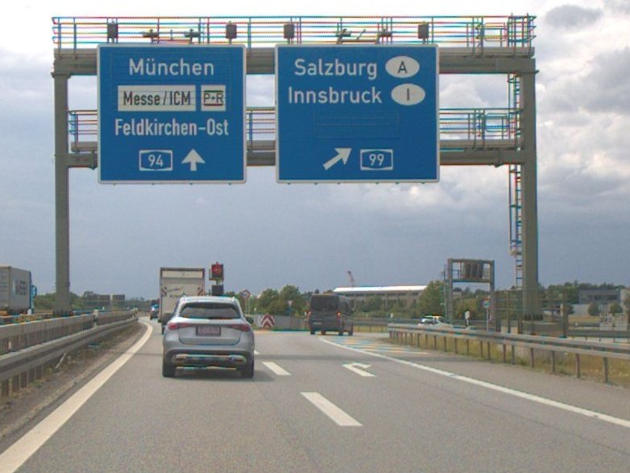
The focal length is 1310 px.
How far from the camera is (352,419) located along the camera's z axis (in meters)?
17.4

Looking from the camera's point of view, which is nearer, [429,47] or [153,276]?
[429,47]

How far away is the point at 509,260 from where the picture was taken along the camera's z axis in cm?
4275

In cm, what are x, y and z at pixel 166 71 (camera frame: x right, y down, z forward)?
(-479, -507, 4215)

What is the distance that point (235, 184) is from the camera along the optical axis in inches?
1663

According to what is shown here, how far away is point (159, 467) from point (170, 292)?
169 ft

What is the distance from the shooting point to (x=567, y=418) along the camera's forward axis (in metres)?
18.3

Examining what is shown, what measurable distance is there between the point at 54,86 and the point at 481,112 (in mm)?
13853

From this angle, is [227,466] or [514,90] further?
[514,90]

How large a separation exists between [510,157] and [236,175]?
9.04 meters

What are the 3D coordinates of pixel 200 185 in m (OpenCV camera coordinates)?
(-3.67, -1.57, 42.12)

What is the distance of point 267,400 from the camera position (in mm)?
20669

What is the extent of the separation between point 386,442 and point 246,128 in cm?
2852

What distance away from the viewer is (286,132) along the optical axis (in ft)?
139

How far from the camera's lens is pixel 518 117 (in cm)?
4393

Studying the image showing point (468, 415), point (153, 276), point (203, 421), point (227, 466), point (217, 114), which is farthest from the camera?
point (153, 276)

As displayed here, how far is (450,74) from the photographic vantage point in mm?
43787

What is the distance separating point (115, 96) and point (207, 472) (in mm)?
31390

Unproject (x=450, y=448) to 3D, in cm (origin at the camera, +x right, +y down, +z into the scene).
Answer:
(145, 217, 1418)

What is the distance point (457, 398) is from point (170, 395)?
474 centimetres

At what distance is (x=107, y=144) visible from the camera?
1646 inches

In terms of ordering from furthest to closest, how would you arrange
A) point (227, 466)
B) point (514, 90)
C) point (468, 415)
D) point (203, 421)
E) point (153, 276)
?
1. point (153, 276)
2. point (514, 90)
3. point (468, 415)
4. point (203, 421)
5. point (227, 466)

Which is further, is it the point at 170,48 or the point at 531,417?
the point at 170,48
